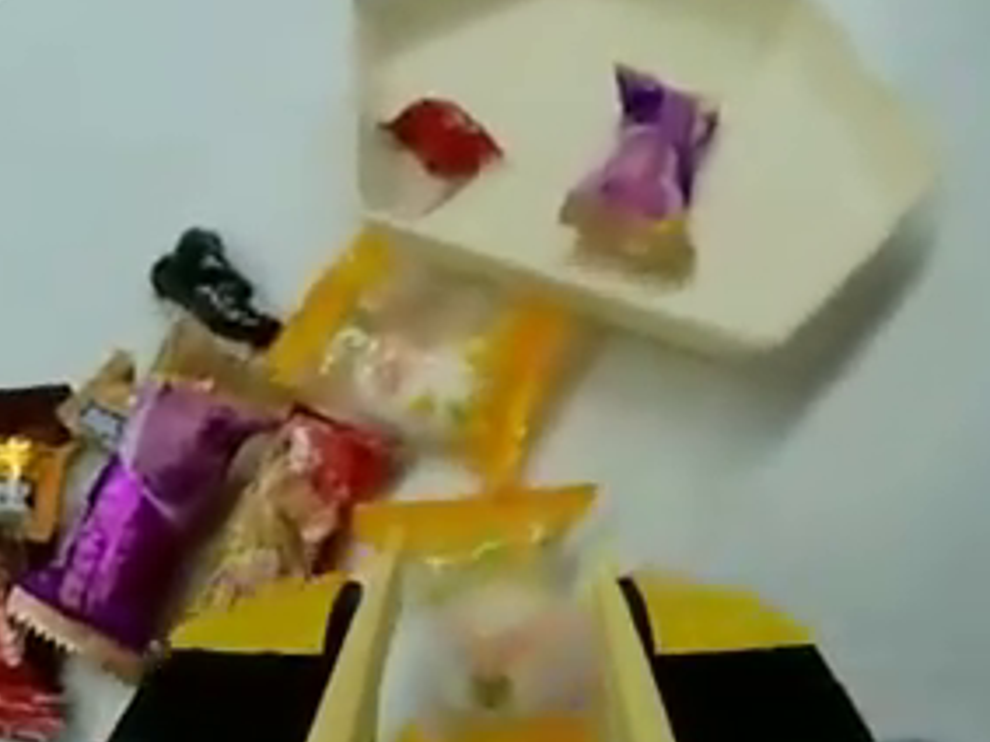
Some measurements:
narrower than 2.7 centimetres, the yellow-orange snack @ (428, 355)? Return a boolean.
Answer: False
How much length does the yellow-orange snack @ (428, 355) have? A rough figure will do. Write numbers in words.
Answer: Seven centimetres
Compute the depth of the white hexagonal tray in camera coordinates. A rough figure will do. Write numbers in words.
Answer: Thirty centimetres
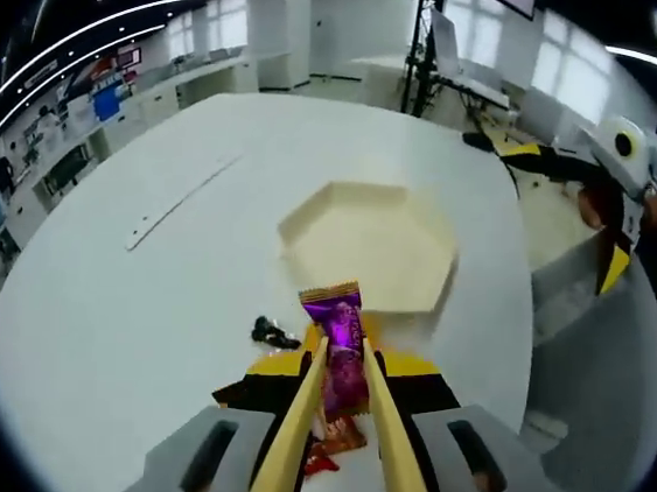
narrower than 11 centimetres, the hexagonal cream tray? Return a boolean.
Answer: False
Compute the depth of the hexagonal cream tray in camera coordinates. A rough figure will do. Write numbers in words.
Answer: Thirty-two centimetres
